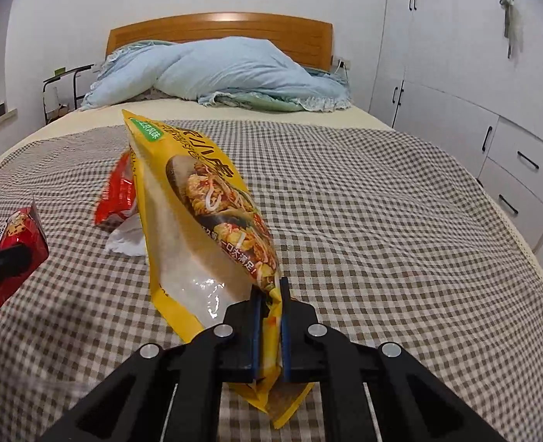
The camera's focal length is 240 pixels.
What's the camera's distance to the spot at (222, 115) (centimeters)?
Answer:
72.7 centimeters
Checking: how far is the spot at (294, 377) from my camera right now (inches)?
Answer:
2.6 inches
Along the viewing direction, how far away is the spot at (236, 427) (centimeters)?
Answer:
10.9 centimeters
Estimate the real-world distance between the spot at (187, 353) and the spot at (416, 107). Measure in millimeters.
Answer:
1631 millimeters
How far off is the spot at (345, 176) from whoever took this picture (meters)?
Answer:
0.407 meters
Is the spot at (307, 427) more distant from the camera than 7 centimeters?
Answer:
yep
